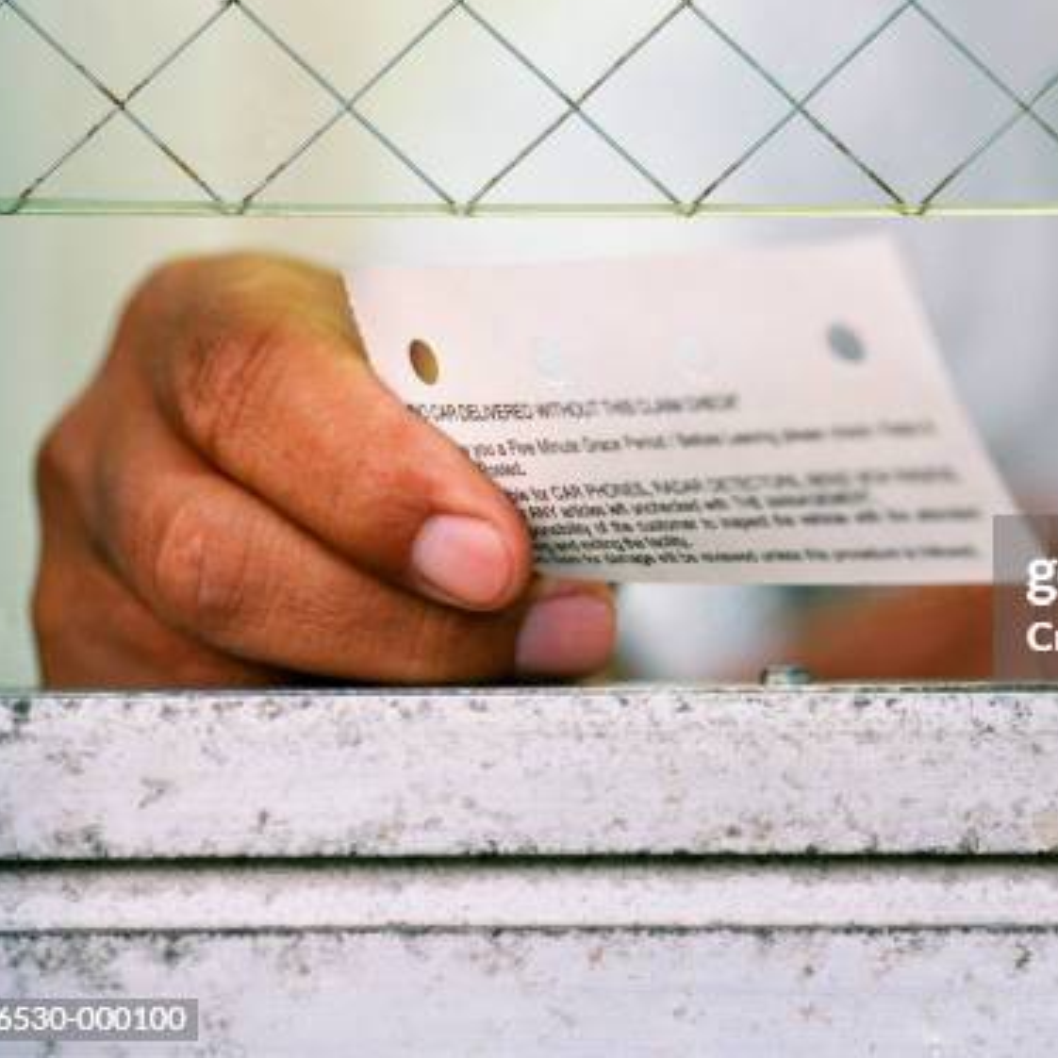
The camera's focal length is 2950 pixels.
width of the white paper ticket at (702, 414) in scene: 2 inches.
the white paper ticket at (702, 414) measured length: 4 inches.
